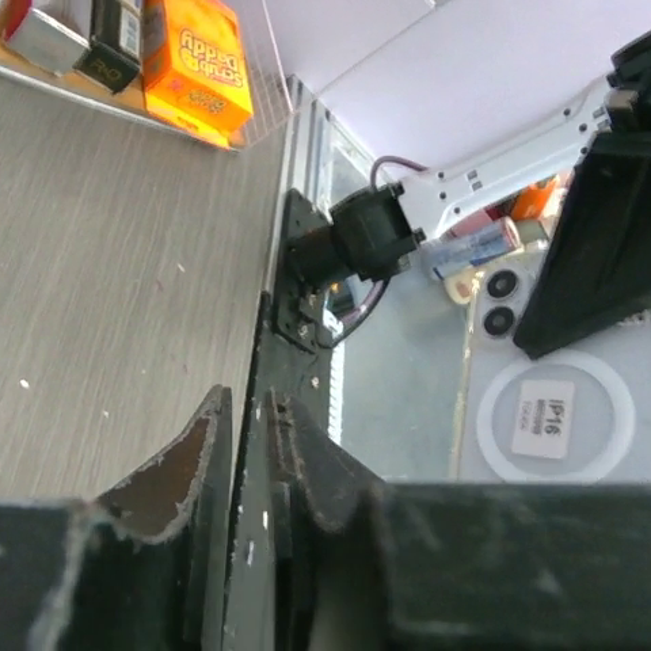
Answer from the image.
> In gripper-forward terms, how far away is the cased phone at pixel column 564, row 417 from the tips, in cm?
Roughly 2.8cm ahead of the tips.
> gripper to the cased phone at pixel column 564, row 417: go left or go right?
Hmm, right.
